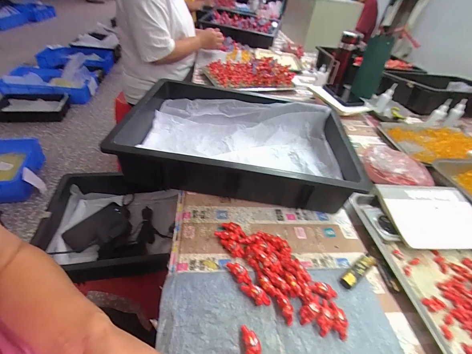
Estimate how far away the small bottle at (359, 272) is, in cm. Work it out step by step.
Edge pixels: (371, 255), (343, 286)
Real size ≈ 6.5 cm
Size in the image = √((371 - 343)² + (286 - 255)²) = 42 px
Focal length ≈ 240 px
Distance = focal length · real size / size in the image = 240 · 6.5 / 42 = 37.1 cm
